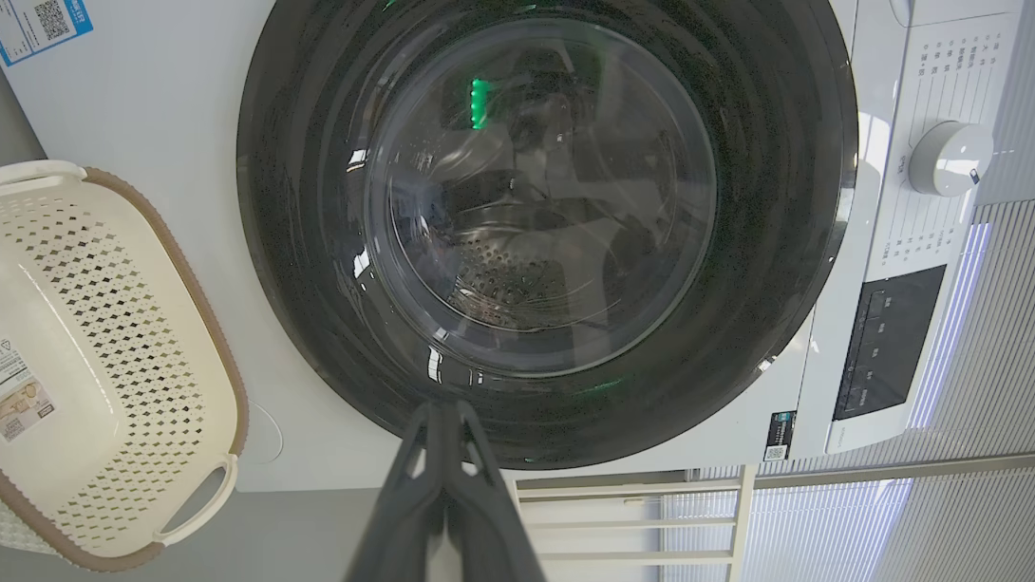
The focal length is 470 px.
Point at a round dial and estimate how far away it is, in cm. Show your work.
Pixel: (949, 156)
Edge pixels: (944, 197), (955, 121)
Apparent size = √((955 - 944)² + (197 - 121)²) = 77 px
Real size ≈ 5.1 cm
Depth = focal length × real size / apparent size = 470 × 5.1 / 77 = 31.1 cm
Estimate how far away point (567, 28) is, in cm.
32.1
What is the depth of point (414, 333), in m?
0.45
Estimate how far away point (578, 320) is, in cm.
43.3
